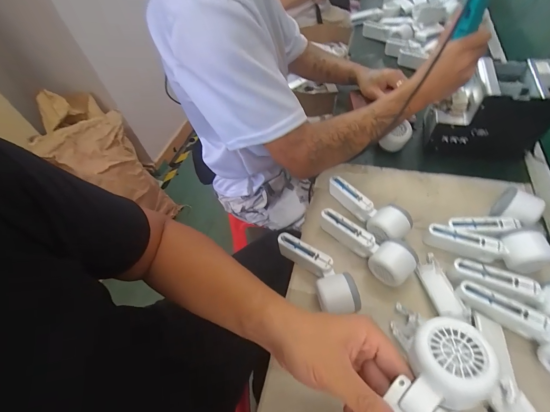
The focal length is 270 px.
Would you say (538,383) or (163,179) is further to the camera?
(163,179)

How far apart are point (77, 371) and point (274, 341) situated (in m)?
0.311

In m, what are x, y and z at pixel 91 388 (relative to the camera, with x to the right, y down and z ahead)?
(-0.252, 0.250, 0.371)

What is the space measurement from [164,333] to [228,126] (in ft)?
1.194

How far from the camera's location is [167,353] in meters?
0.412

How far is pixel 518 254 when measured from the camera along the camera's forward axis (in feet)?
1.343

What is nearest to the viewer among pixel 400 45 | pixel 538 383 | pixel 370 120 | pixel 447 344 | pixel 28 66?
pixel 447 344

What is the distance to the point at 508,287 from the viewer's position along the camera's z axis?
0.382 m

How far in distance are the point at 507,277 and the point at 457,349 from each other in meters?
0.261

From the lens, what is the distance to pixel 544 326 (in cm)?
34.9

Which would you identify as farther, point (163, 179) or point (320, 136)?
point (163, 179)

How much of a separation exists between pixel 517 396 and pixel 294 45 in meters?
0.829

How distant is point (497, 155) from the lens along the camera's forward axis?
572 mm

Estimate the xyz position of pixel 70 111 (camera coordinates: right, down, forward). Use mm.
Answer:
(-896, -415, 1188)

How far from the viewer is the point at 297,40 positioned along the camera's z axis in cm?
73.4

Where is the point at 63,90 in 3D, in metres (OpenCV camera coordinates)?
(-1.052, -0.574, 1.347)

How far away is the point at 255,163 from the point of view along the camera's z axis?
26.56 inches

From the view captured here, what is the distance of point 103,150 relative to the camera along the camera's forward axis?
104.3 centimetres

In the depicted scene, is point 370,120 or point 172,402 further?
point 370,120

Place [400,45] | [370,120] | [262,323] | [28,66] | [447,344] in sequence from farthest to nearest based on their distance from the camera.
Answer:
1. [28,66]
2. [400,45]
3. [370,120]
4. [262,323]
5. [447,344]

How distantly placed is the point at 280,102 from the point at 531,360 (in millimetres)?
508

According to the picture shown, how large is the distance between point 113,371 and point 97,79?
1.391 meters

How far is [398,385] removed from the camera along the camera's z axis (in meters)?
0.212
